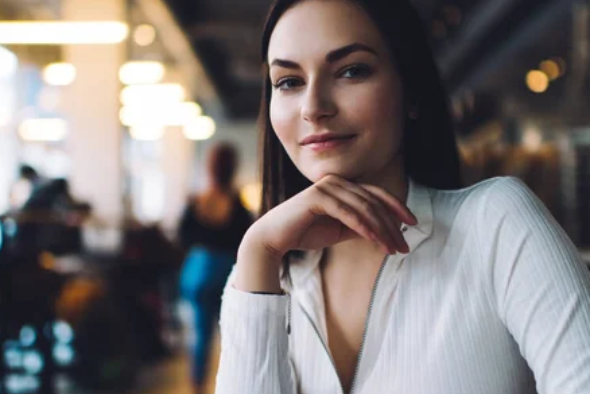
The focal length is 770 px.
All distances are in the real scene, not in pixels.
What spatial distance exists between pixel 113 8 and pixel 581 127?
184 inches

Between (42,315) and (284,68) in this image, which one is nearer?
(284,68)

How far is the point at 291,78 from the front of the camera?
3.56 ft

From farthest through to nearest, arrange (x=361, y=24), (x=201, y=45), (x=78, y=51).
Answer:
(x=201, y=45) → (x=78, y=51) → (x=361, y=24)

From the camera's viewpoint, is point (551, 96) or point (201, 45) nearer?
point (551, 96)

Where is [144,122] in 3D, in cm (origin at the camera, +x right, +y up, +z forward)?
(-237, 118, 1230)

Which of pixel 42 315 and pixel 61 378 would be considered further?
pixel 61 378

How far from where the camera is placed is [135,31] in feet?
34.5

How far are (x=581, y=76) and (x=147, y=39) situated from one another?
309 inches

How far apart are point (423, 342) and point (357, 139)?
29 centimetres

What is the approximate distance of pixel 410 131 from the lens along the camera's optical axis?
1200 mm

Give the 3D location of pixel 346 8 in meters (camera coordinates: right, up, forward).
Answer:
(0.07, 0.26, 1.07)

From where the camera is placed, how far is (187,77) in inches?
531

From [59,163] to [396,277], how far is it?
14.1m

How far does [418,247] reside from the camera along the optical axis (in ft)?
3.50

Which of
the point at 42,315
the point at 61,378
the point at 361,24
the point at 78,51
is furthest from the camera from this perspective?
the point at 78,51

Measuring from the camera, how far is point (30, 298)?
4320mm

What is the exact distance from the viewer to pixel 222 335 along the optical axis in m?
1.09

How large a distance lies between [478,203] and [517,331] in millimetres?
189

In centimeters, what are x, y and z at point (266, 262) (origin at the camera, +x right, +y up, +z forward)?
(-4, -9, 106)

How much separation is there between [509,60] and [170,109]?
18.0 ft

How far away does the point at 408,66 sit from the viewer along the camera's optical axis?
1.12 meters

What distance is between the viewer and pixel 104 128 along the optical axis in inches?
307
